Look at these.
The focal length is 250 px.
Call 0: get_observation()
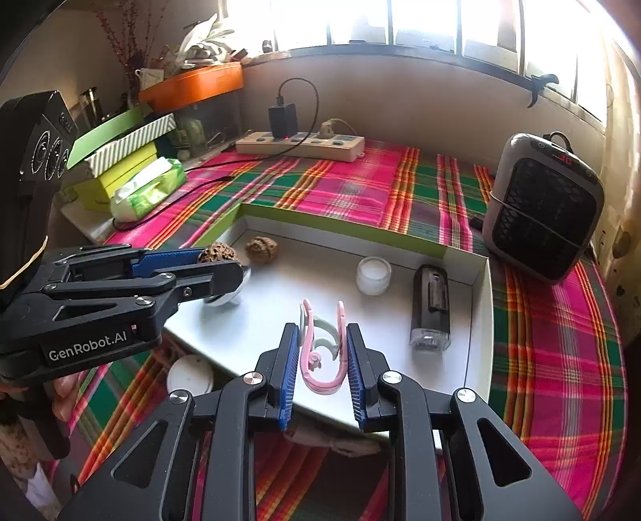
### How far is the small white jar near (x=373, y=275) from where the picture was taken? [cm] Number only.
18.3

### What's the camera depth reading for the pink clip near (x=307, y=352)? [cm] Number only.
10.7

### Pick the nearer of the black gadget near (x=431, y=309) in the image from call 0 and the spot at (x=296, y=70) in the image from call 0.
black gadget near (x=431, y=309) in the image from call 0

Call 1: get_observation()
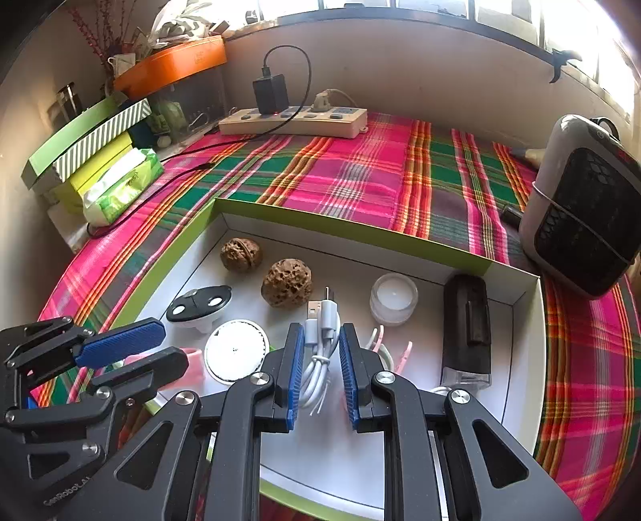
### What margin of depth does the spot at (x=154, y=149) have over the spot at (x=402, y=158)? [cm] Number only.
15.4

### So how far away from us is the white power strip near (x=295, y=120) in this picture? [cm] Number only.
31.2

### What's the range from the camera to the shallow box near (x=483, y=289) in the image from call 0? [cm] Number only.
15.7

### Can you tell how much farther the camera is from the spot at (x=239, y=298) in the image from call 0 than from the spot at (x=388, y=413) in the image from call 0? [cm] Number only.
13.0

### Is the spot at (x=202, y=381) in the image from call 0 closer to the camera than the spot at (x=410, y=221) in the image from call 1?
Yes.

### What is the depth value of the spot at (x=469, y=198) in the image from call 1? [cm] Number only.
20.8

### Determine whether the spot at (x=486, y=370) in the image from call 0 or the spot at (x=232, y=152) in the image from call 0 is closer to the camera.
spot at (x=486, y=370) in the image from call 0

